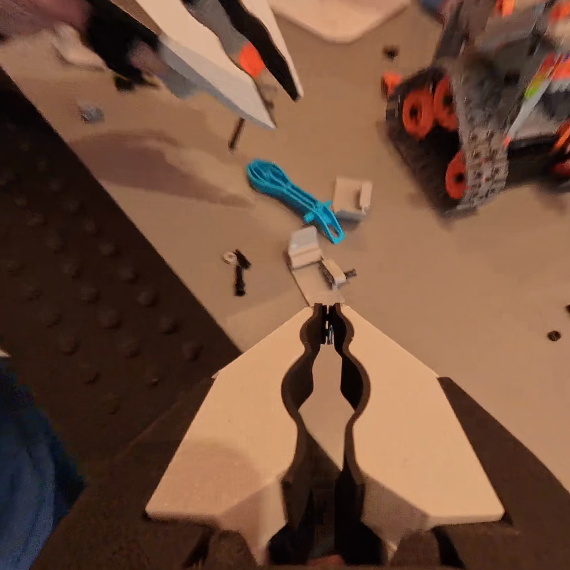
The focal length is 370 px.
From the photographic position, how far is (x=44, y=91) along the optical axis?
0.364 m

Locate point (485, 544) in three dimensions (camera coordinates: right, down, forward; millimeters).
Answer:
(33, 42, 50)

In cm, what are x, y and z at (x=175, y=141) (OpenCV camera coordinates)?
(-8.3, -11.1, 33.9)

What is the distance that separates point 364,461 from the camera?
0.066m

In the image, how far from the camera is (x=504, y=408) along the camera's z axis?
0.696ft

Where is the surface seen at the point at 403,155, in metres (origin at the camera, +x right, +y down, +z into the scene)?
(0.111, -0.111, 0.341)

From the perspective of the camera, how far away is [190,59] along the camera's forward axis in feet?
0.704

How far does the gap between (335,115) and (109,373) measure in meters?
0.297

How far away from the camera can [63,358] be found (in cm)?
21.0

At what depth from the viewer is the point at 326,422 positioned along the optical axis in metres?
0.208

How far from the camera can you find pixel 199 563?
0.054 meters

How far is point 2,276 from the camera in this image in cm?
23.8

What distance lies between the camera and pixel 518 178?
1.023 feet
